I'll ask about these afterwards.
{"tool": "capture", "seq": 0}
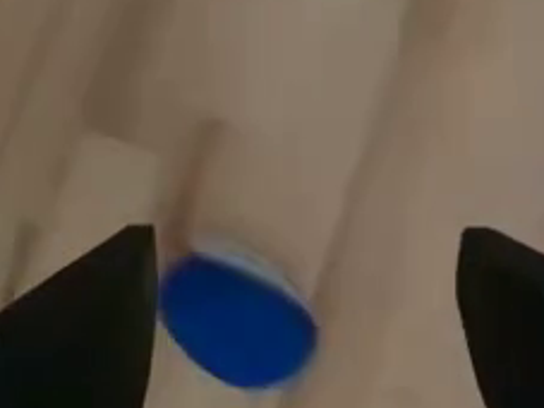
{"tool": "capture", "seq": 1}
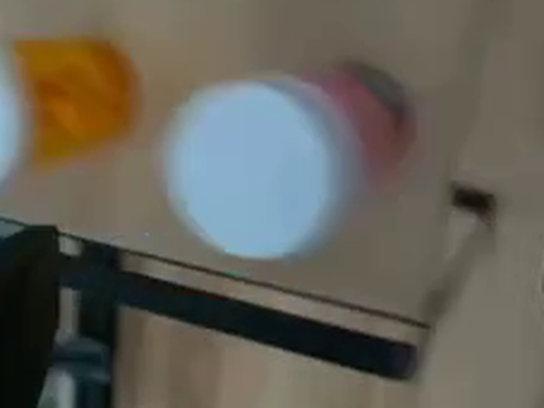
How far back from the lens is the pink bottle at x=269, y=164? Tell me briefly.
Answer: 0.165 m from the camera.
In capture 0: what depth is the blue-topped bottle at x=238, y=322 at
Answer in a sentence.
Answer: I'd say 0.298 m.
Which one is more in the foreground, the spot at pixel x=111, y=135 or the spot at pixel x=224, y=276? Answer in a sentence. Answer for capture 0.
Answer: That's the spot at pixel x=224, y=276.
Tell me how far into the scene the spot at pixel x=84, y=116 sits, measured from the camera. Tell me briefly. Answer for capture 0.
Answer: Close to 0.370 m.
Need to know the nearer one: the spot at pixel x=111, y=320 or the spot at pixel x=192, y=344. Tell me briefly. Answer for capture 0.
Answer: The spot at pixel x=111, y=320.
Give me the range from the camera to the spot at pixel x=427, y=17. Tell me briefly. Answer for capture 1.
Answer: Estimated at 0.218 m.
